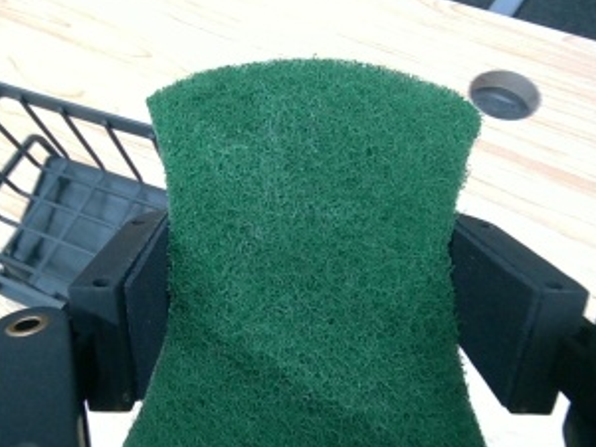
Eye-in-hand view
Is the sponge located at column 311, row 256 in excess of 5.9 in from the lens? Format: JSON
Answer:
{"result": false}
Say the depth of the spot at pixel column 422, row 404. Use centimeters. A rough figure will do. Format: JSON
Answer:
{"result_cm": 8}
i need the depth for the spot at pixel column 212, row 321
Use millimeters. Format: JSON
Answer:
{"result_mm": 82}
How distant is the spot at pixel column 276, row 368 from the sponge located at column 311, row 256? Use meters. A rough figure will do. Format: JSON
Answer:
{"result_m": 0.02}
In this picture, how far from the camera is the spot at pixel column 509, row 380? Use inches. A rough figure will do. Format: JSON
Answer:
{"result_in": 3}
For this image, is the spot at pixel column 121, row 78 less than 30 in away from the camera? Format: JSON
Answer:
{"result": true}
